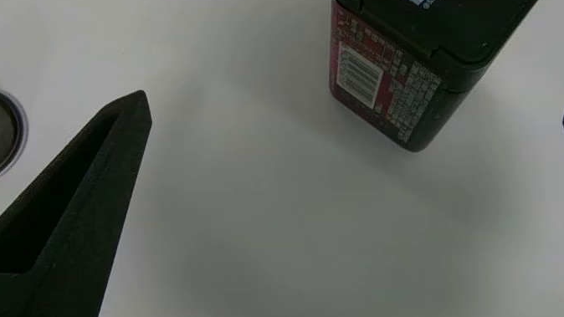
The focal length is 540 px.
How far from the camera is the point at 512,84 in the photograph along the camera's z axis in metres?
0.196

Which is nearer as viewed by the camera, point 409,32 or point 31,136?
point 409,32

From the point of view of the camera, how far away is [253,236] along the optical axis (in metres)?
0.188

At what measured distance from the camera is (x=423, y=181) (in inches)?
7.45

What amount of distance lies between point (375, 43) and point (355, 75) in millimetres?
29

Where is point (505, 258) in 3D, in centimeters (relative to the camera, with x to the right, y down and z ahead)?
(7.5, 3.4, 18.1)

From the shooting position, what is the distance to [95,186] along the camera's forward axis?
9.1 centimetres

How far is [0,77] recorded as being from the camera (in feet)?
0.686

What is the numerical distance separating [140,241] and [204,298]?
0.030 meters

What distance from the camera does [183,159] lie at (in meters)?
0.197

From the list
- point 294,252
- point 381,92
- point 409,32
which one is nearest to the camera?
point 409,32

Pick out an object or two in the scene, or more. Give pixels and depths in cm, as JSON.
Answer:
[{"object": "box", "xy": [438, 7], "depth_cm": 11.7}]

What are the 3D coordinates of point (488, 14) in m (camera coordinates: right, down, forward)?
(0.045, -0.032, 0.116)

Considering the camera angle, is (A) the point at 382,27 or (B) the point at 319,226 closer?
(A) the point at 382,27

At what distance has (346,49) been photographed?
14.7 cm

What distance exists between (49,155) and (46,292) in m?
0.137

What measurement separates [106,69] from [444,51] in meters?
0.137

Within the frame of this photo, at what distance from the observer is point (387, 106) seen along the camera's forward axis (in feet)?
0.533
